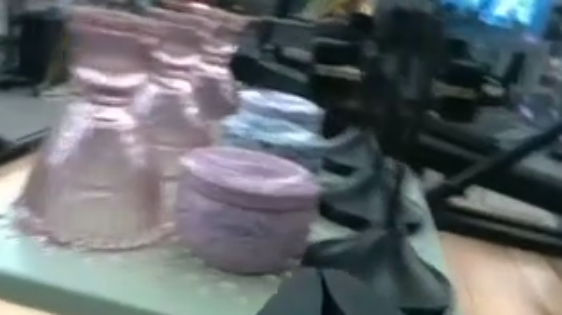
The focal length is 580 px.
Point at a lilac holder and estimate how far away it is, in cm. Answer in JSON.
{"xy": [247, 204], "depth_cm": 23.2}
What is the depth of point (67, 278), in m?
0.215
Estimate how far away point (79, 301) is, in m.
0.210
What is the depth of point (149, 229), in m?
0.256
